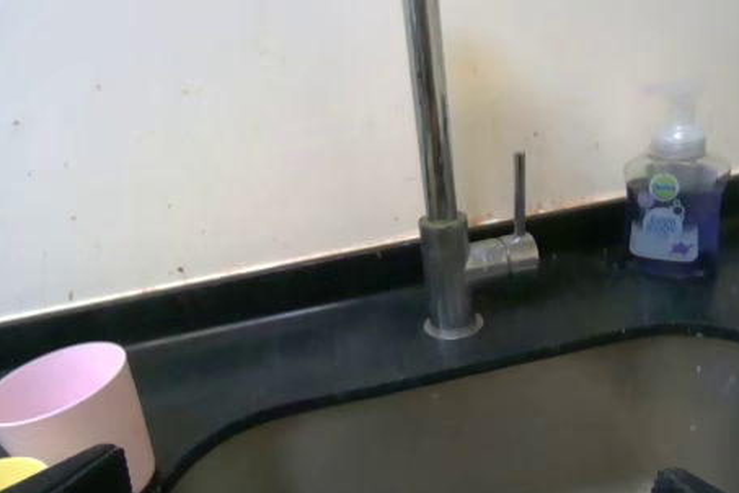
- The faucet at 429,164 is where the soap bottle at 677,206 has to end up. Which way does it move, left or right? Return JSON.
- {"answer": "left"}
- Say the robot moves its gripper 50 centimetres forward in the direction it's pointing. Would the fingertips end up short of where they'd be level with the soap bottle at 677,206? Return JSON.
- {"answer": false}
